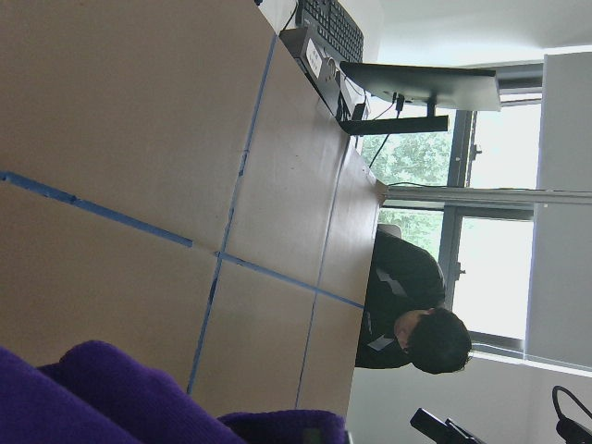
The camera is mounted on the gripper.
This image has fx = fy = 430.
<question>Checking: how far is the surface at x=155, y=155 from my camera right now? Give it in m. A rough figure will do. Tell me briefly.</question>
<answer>0.56m from the camera.</answer>
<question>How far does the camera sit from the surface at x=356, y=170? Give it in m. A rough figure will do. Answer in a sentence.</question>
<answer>It's 1.30m away.</answer>
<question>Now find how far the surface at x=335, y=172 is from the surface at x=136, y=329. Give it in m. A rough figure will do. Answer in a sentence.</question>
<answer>My estimate is 0.73m.</answer>
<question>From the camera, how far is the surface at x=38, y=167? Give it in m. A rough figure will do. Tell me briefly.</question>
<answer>Close to 0.42m.</answer>
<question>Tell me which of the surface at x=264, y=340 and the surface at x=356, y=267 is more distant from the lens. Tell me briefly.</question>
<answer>the surface at x=356, y=267</answer>
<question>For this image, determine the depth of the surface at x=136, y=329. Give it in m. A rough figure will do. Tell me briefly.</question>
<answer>Approximately 0.55m.</answer>
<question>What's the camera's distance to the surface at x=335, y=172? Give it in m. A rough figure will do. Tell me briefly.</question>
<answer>About 1.14m.</answer>
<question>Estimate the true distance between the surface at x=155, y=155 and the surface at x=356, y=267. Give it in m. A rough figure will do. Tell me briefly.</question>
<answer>Straight line: 0.92m.</answer>
